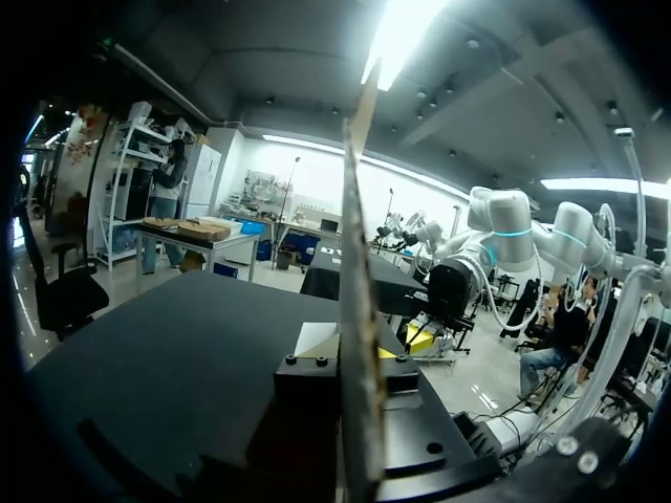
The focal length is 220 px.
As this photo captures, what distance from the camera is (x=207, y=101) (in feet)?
8.209

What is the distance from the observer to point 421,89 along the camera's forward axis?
7.702ft

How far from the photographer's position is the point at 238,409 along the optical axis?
0.734 ft

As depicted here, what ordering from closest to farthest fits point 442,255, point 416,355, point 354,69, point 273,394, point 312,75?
point 273,394 < point 442,255 < point 416,355 < point 354,69 < point 312,75

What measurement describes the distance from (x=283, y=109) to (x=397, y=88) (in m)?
2.384

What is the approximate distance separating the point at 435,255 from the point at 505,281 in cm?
430.3

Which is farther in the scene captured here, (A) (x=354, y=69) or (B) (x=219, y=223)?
(A) (x=354, y=69)

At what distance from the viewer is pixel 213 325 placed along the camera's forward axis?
399 mm

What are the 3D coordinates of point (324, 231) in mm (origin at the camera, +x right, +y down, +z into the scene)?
(-423, -577, 4476)

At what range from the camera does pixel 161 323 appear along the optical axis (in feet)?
1.063

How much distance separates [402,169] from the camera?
14.272 ft

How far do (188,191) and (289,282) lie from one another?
7.523 feet

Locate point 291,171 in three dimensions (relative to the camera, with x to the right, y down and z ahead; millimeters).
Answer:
(-1153, -1907, 4420)

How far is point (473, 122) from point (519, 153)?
4.004 ft

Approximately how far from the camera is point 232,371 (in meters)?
0.293

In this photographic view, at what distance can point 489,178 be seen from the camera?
4494 mm

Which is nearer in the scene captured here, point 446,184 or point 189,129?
point 189,129

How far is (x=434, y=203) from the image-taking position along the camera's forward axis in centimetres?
492.4

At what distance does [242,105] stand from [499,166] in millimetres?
5727

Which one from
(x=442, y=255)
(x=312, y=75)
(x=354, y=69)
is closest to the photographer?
(x=442, y=255)

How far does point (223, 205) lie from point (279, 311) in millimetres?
4189

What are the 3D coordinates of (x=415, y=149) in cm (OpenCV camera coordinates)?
(151.9, -237.4, 417.0)

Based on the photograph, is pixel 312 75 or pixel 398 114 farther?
pixel 398 114
